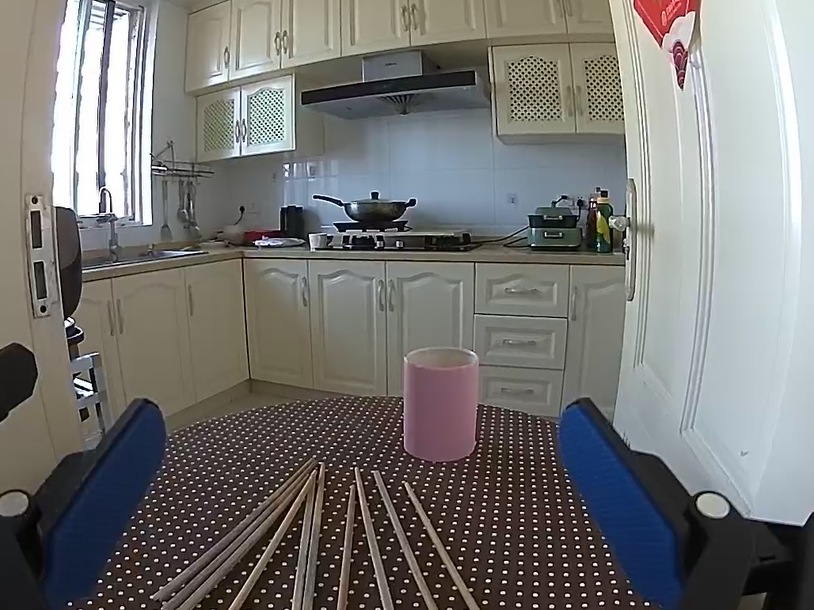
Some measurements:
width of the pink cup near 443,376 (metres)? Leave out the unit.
0.078
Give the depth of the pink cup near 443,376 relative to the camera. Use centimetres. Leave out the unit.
48.1
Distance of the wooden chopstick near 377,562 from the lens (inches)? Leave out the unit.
12.7
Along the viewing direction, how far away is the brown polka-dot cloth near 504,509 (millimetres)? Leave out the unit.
398
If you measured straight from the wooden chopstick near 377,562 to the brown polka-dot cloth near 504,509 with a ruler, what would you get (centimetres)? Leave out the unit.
14.2
